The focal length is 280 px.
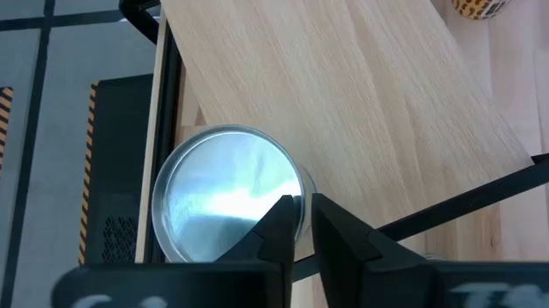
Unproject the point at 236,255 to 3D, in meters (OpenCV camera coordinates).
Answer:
(-0.008, 0.022, 0.061)

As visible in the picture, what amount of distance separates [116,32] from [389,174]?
169.9 centimetres

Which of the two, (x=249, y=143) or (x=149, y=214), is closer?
(x=249, y=143)

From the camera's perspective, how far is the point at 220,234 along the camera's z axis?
12.4cm

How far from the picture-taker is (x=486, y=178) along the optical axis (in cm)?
18.6

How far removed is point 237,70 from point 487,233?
1.042ft

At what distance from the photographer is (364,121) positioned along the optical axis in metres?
0.210

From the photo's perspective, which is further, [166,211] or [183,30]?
[183,30]

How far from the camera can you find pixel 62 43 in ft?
5.071

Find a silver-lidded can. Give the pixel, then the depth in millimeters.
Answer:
(226,191), 128 millimeters

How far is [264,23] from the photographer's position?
235 mm

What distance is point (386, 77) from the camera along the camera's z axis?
0.211 metres

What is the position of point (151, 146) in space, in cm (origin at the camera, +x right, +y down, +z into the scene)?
(-16.9, -1.0, 38.6)

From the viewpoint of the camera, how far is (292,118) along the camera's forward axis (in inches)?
8.82

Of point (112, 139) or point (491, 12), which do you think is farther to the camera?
point (112, 139)

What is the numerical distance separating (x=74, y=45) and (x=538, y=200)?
1.946m

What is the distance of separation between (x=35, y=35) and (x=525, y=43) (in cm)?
214.7

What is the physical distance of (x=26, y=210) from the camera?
144.3 cm
